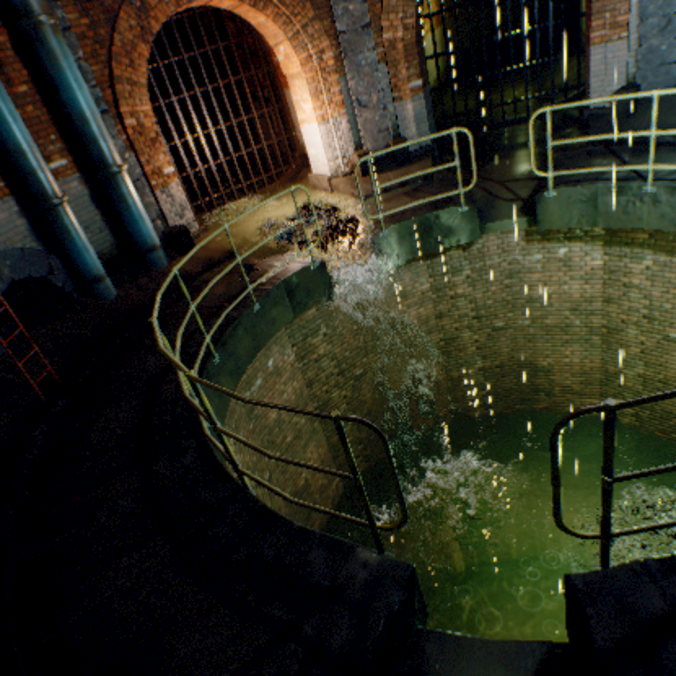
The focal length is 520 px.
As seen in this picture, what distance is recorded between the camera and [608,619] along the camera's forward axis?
278 cm

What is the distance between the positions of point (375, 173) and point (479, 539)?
10002 millimetres

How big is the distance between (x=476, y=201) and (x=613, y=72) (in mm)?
3555

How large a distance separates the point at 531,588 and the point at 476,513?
2850 millimetres

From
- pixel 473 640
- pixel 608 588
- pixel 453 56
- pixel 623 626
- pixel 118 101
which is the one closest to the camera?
pixel 623 626

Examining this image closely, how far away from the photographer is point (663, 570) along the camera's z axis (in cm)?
288

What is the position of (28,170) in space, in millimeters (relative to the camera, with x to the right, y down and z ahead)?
(-4596, -2442, 8129)

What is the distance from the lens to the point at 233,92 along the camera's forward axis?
1356 centimetres

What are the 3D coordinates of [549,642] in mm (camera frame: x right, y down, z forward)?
(1368, 1966, 3145)

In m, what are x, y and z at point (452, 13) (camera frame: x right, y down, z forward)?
(4.42, -12.28, 21.50)

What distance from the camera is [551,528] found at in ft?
43.8

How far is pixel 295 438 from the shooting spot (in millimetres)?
9479

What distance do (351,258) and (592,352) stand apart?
16.8 ft

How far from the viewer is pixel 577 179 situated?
29.1 ft

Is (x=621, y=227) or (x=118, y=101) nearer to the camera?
(x=621, y=227)

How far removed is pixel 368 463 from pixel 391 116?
7.62 metres

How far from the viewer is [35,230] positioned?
8694 millimetres

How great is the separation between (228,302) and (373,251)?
281cm

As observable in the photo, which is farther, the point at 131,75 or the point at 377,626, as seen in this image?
the point at 131,75

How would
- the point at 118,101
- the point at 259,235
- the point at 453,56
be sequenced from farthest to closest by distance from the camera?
the point at 453,56
the point at 259,235
the point at 118,101

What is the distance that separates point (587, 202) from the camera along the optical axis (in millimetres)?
8671

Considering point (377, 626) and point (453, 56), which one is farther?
point (453, 56)

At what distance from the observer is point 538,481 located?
12690mm
